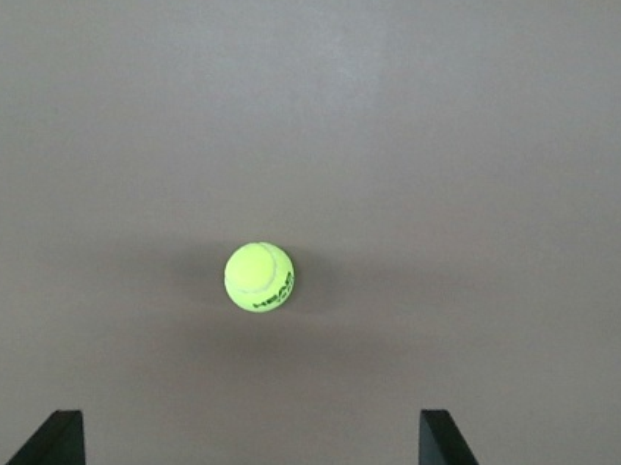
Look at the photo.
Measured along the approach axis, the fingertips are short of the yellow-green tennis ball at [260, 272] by 14 in.
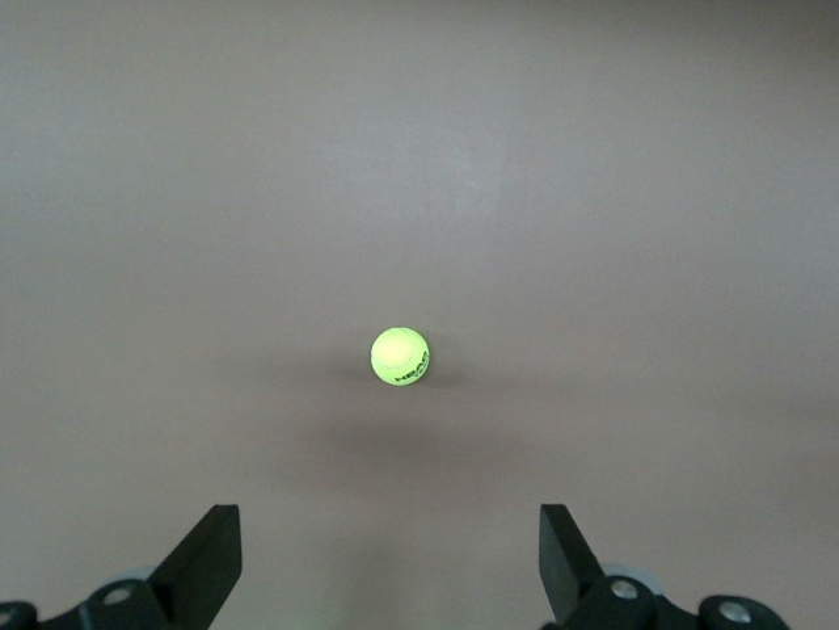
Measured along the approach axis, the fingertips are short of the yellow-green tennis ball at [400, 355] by 16 in.
